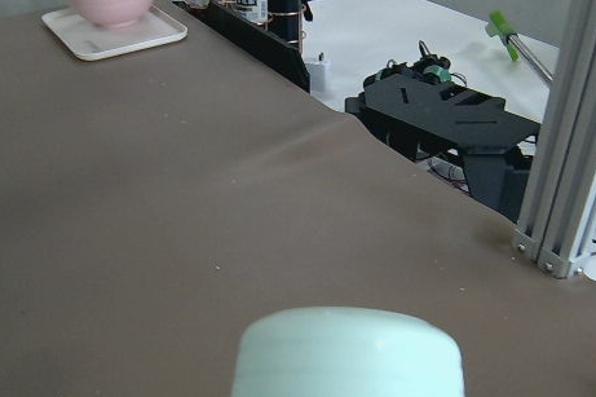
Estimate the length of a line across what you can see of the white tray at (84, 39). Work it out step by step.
Real size: about 26.3 cm
Edge pixels: (56, 34), (187, 32)
Size in pixels = sqrt((187 - 56)^2 + (34 - 32)^2) = 131 px
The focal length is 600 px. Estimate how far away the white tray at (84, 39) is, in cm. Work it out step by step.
Distance = focal length * real size / size in pixels = 600 * 26.3 / 131 = 120.5 cm
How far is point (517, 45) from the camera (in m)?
1.167
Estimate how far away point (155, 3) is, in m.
1.313
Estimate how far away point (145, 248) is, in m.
0.638
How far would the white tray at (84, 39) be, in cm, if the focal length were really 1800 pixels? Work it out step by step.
Distance = focal length * real size / size in pixels = 1800 * 26.3 / 131 = 361.4 cm
